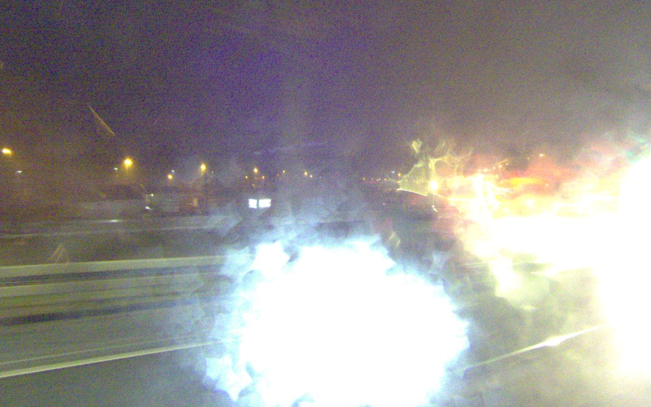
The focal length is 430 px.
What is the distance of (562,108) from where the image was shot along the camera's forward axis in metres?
15.8

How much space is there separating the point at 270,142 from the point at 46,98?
8564 millimetres

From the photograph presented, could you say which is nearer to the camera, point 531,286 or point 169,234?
point 531,286

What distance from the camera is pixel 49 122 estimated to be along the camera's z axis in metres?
10.4

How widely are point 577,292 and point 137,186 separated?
821 cm

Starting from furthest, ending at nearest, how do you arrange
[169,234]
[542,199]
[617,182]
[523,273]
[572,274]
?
[542,199] → [617,182] → [169,234] → [572,274] → [523,273]

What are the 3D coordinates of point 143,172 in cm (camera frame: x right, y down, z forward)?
(-438, -70, 1008)

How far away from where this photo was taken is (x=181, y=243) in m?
9.03

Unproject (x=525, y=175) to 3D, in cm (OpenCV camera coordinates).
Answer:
(1016, -139, 2213)

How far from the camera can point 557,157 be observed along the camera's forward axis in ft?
74.3

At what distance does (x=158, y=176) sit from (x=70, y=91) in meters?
3.22

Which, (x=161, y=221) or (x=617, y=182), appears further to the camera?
(x=617, y=182)

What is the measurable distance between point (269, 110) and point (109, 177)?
9246 millimetres

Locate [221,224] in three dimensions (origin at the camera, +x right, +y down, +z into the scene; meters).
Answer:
(-2.51, 0.48, 10.16)

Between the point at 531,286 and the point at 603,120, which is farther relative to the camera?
the point at 603,120

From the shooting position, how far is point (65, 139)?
38.7 feet

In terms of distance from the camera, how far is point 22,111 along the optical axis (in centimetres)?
1016

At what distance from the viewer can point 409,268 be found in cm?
387

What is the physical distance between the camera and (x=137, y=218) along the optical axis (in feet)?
30.1

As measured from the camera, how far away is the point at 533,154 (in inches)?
840

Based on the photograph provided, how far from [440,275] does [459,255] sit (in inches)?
23.7

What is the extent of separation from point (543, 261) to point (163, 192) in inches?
327

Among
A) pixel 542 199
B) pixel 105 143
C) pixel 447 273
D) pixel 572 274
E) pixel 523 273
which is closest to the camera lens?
pixel 447 273
